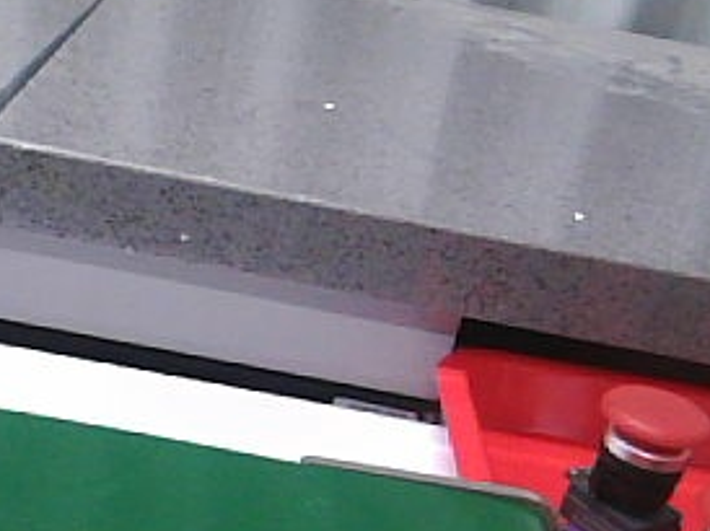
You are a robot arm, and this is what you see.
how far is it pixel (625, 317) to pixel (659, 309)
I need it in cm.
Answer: 1.4 cm
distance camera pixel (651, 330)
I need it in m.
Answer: 0.552 m
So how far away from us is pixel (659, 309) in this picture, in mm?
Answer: 549 mm
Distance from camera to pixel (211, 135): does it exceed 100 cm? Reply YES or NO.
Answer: NO
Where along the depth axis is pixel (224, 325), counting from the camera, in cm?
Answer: 57.2 cm
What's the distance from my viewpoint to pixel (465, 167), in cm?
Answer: 62.4 cm
